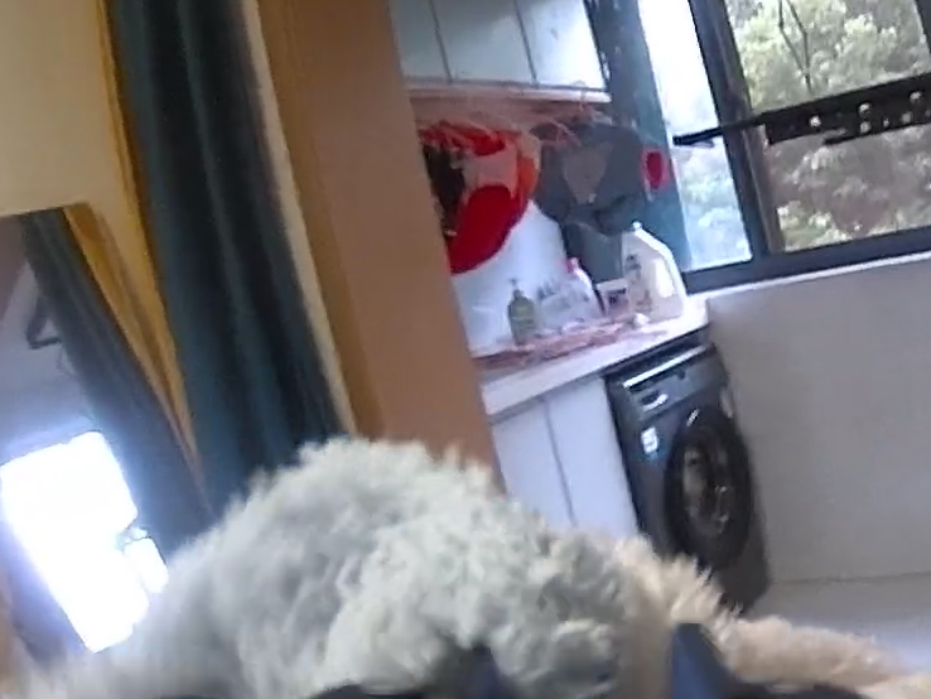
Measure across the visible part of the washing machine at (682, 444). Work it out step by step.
True size: about 74.1 cm
Opposite edges: (657, 351), (722, 592)
Size in pixels = sqrt((722 - 657)^2 + (592 - 351)^2) = 250 px
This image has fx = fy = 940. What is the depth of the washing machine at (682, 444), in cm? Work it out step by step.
Distance = focal length * true size / size in pixels = 940 * 74.1 / 250 = 278.6 cm
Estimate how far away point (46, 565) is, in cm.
164.9
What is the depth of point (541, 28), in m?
2.667
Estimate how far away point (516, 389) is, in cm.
216.2
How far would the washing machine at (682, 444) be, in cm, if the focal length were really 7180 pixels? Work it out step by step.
Distance = focal length * true size / size in pixels = 7180 * 74.1 / 250 = 2128.2 cm
